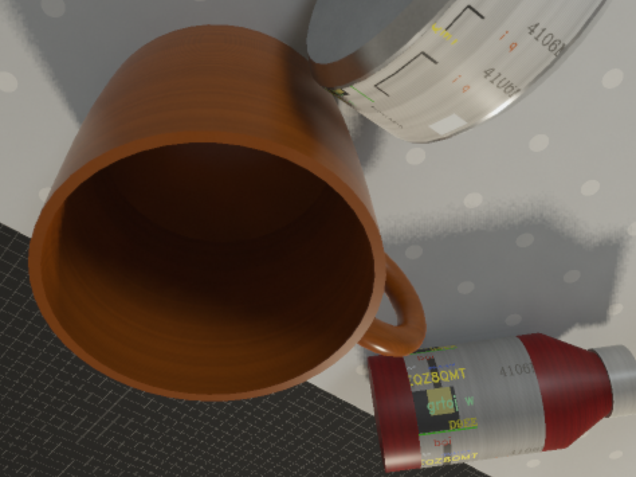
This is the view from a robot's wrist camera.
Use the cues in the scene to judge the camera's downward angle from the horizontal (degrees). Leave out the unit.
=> 52
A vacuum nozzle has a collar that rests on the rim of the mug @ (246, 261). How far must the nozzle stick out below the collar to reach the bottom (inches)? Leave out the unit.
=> 3
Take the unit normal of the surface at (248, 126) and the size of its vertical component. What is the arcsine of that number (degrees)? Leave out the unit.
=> 0
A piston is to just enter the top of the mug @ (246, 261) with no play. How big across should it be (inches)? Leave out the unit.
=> 3
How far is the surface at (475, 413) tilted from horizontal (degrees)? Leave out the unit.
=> 41
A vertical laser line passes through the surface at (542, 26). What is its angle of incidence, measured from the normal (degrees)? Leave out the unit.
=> 5
